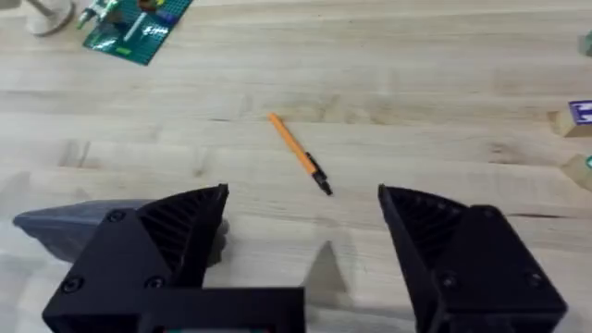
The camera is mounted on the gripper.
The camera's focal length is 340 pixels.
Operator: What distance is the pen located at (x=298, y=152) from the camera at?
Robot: 438mm
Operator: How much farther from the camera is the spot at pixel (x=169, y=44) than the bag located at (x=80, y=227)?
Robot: 214mm
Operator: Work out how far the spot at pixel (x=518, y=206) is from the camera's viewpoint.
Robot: 365mm
